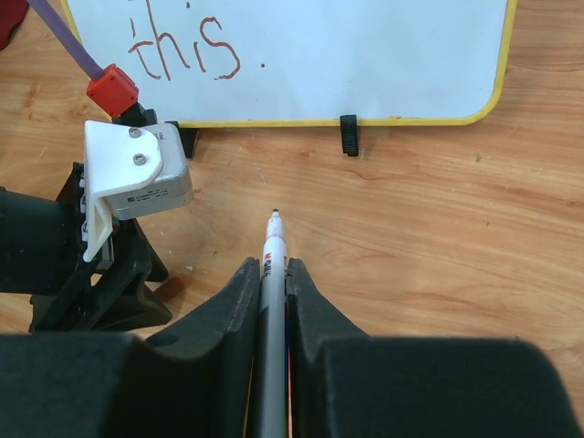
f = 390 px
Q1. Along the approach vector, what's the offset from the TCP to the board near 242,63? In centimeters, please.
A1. ~21.5cm

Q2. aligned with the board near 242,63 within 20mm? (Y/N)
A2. N

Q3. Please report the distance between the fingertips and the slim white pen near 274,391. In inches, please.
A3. ~2.5in

